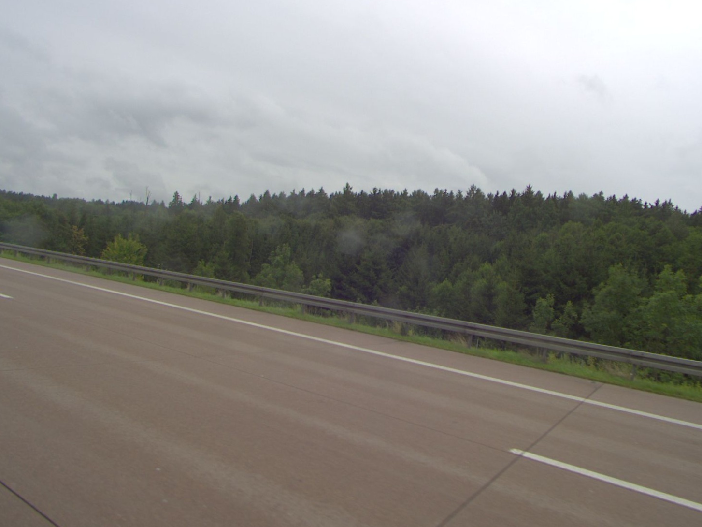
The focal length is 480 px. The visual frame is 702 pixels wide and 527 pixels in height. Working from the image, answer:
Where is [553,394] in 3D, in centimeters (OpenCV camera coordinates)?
(353, 218, 797)

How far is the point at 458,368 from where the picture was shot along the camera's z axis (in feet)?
31.4

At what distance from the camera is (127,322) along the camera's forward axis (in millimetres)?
10118

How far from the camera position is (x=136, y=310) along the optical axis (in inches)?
483

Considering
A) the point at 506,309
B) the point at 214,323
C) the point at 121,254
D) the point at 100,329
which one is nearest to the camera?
the point at 100,329

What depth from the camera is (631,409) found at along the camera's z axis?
7454mm

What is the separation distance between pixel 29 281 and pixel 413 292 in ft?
130

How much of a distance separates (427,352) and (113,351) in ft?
22.7

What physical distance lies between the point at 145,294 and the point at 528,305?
3596 centimetres

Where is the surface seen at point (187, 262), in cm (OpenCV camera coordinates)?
(-2551, -14, 7724)

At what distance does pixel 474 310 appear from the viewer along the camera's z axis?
46.7 m

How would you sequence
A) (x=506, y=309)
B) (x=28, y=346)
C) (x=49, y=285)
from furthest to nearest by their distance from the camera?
1. (x=506, y=309)
2. (x=49, y=285)
3. (x=28, y=346)

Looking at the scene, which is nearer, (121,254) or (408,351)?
(408,351)

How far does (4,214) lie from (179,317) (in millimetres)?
89177

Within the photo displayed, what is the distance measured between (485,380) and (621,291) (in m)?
26.2

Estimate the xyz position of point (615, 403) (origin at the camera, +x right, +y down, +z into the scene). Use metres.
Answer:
(4.55, 2.31, 7.81)

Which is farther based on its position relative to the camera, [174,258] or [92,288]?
[174,258]

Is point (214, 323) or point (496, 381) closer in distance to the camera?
point (496, 381)

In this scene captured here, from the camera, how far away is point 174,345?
8.22m

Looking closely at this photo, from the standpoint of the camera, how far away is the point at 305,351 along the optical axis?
362 inches

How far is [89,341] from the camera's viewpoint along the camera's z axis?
7.71 m

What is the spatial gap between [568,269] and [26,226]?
82.1 metres

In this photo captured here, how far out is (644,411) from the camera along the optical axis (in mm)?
7533
